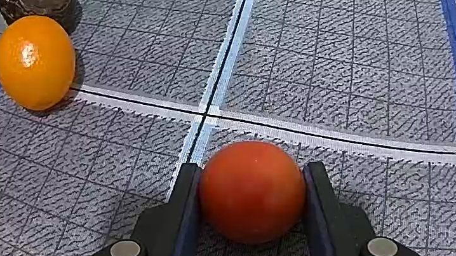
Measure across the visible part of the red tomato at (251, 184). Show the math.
Physical span ≈ 2.9 cm
Edge pixels: (251, 141), (251, 243)
Span in the image = 243 - 141 = 102 px
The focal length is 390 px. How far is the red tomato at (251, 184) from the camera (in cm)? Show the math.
Distance from the camera = focal length · physical span / span in the image = 390 · 2.9 / 102 = 11.1 cm
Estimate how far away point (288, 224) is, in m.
0.104
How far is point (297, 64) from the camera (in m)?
0.162
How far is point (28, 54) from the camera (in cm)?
13.3
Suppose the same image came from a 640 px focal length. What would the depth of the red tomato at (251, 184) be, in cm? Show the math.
Distance from the camera = focal length · physical span / span in the image = 640 · 2.9 / 102 = 18.2 cm
